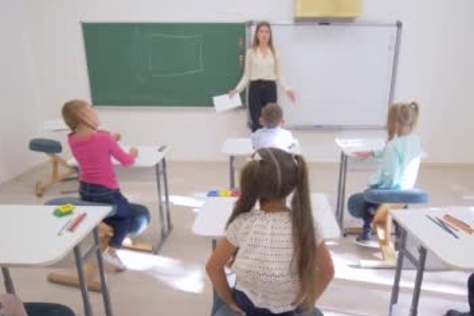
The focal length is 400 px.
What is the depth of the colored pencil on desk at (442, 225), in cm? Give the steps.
Edge pixels: (426, 214), (458, 237)
Physical span ≈ 16.7 cm
Span in the image = √((458 − 426)² + (237 − 214)²) = 39 px
Depth = focal length × physical span ÷ span in the image = 400 × 16.7 ÷ 39 = 171.3 cm
